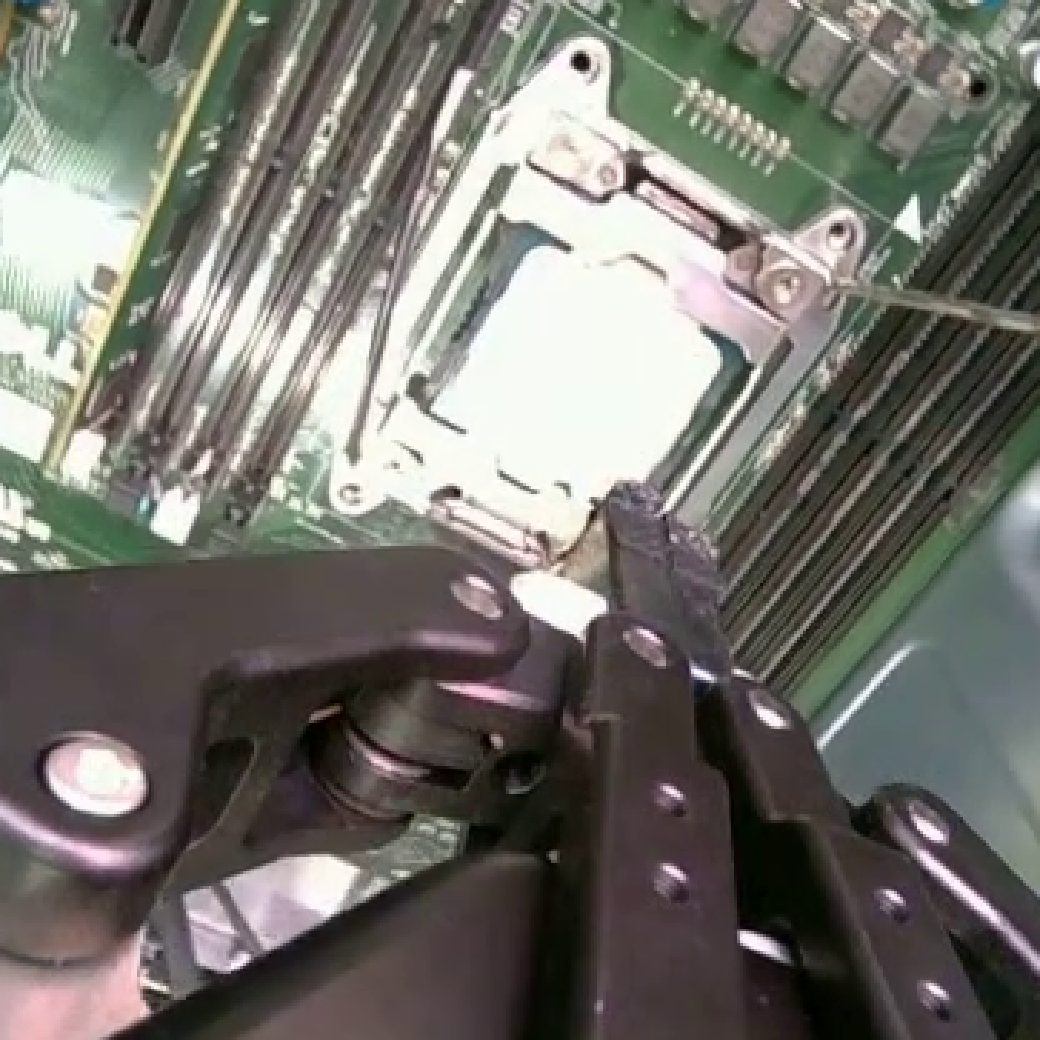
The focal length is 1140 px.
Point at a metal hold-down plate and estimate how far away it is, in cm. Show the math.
Position in the image: (598, 312)
Edges: (461, 530), (697, 175)
Size in the image = √((697 − 461)² + (530 − 175)²) = 426 px
Real size ≈ 8.2 cm
Depth = focal length × real size / size in the image = 1140 × 8.2 / 426 = 21.9 cm
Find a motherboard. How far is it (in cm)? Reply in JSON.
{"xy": [212, 264], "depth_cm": 21.0}
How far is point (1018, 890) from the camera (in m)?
0.114
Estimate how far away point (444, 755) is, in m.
0.110
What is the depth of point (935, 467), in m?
0.234
